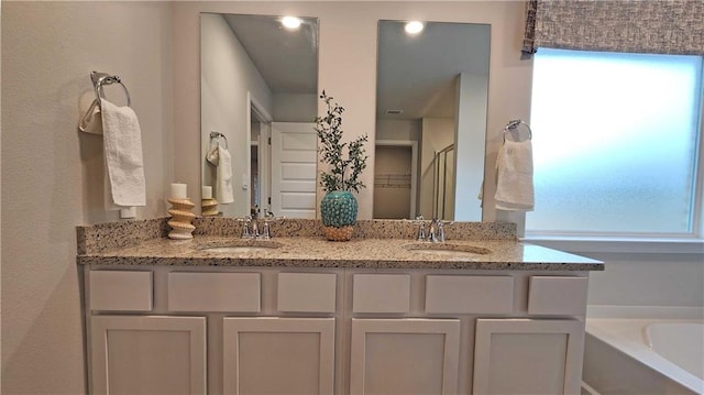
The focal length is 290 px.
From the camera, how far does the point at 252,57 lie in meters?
1.54

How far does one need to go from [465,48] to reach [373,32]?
498 millimetres

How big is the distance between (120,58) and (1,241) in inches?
30.2

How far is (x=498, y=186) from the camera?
147 cm

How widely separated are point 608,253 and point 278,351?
1880mm

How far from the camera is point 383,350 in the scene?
3.49ft

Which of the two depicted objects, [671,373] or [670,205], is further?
[670,205]

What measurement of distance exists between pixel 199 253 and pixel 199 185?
0.56m

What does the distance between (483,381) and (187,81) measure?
1.91m

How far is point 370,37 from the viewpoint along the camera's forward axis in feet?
4.96

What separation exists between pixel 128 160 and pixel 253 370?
34.9 inches

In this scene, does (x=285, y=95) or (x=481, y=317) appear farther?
(x=285, y=95)

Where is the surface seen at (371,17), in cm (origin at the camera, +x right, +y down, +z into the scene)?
(10, -93, 150)

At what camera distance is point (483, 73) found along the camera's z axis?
1.55 m

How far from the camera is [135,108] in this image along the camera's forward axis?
125cm

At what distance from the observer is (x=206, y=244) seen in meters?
1.32

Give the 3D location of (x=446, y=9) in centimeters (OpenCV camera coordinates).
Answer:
(49, -99, 152)

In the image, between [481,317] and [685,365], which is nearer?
[481,317]

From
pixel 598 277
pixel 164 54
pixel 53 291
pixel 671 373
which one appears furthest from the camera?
pixel 598 277

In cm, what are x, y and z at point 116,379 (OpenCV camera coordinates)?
(-85, 65, 104)

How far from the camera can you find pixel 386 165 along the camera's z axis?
61.5 inches

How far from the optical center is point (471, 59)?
1539 mm

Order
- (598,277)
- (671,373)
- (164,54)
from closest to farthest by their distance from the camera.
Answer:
(671,373) → (164,54) → (598,277)
